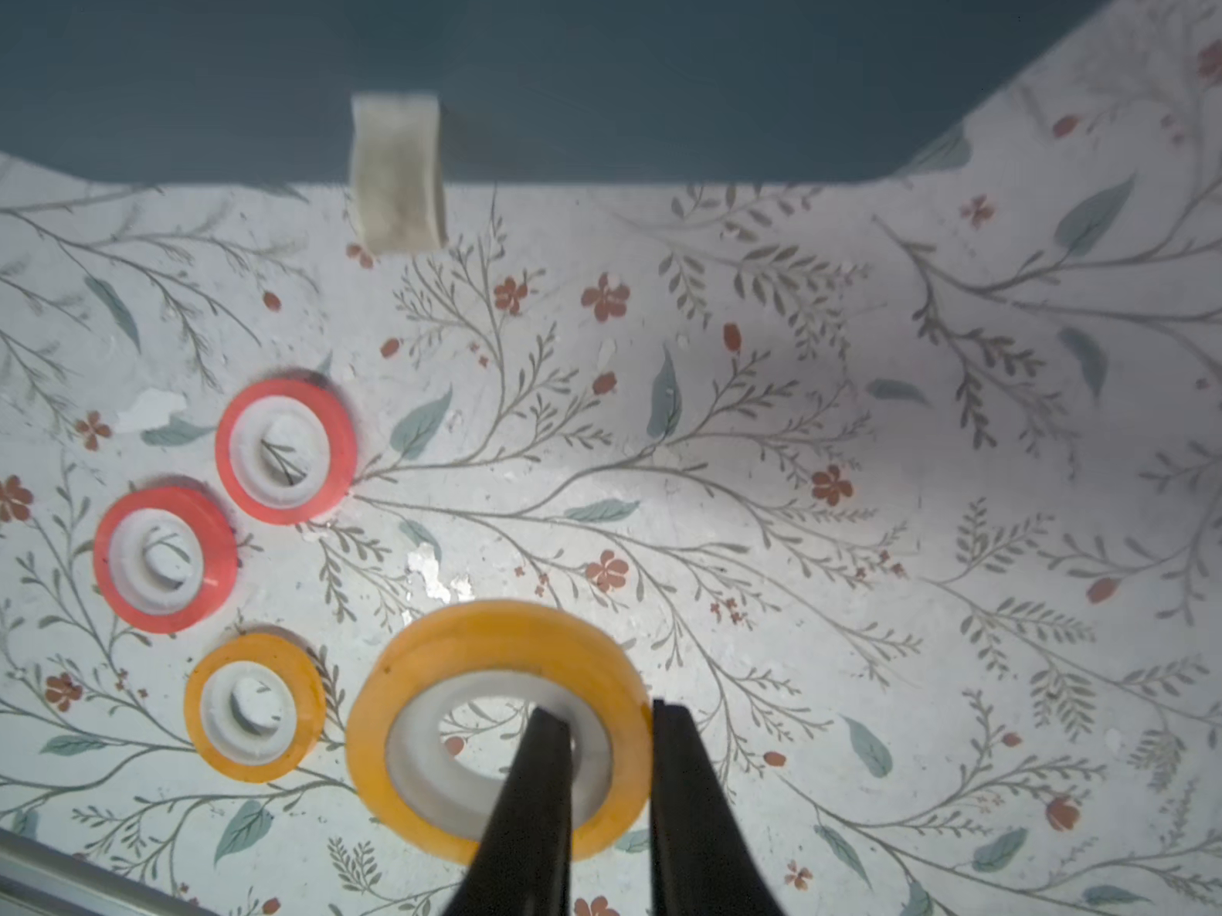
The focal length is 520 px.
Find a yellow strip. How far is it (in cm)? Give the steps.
Location: (257, 647)
Edge pixels: (224, 644), (287, 772)
Size in the image = √((287 − 224)² + (772 − 644)²) = 143 px
True size ≈ 5.4 cm
Distance from the camera = focal length × true size / size in the image = 520 × 5.4 / 143 = 19.6 cm
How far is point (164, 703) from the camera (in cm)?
21.8
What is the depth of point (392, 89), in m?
0.08
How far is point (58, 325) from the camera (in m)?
0.21
